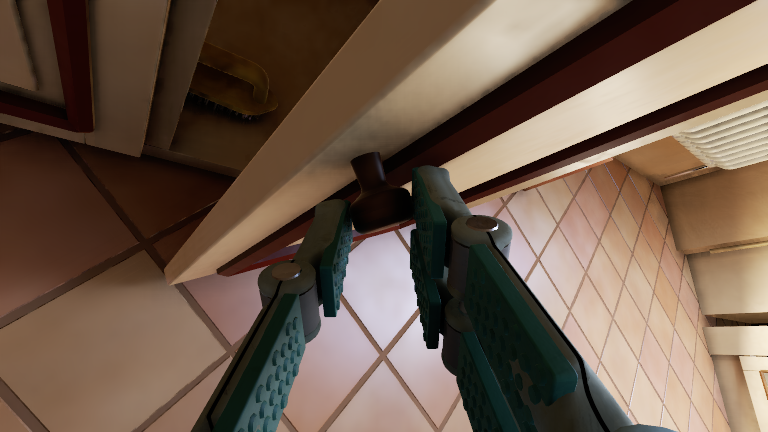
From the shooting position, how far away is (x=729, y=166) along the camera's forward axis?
3.904 feet

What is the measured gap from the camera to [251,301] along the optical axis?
1.595ft

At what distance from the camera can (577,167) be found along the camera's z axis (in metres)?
0.470

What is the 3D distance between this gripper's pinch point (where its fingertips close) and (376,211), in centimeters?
1.2

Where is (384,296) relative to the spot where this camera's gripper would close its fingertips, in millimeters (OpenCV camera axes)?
(2, 126, 483)

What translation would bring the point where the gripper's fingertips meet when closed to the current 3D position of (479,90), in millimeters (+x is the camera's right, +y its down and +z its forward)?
(29, -46, -23)

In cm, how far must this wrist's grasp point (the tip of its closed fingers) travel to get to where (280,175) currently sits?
4.7

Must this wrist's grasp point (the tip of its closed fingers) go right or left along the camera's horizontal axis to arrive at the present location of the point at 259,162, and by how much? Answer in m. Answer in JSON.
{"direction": "left", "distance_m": 0.051}

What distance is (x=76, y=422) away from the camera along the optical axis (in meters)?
0.359

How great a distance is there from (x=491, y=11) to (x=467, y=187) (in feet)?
1.098

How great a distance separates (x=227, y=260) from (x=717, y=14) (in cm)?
35.0

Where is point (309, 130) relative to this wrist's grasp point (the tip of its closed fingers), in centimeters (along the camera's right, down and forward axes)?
(-2.3, -3.7, -1.2)

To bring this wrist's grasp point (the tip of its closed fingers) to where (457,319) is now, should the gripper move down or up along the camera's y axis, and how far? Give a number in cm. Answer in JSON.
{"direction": "down", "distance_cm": 1.8}

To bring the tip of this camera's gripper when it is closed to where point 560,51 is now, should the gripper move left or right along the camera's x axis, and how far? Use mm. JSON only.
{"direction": "right", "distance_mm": 47}

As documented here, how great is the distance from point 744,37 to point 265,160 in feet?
0.663

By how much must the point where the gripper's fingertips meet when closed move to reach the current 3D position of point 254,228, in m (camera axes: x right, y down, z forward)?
(-0.076, -0.002, 0.086)

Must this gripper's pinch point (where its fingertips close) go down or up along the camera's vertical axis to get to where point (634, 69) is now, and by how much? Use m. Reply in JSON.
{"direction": "up", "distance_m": 0.067}

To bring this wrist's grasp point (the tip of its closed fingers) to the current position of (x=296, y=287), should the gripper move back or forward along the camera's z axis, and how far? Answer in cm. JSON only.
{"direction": "back", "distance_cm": 4.0}

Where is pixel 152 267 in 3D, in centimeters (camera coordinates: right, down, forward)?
(-27.3, 6.1, 43.1)

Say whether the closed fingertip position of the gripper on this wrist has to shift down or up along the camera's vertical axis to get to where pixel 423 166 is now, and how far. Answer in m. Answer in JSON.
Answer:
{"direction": "up", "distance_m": 0.027}
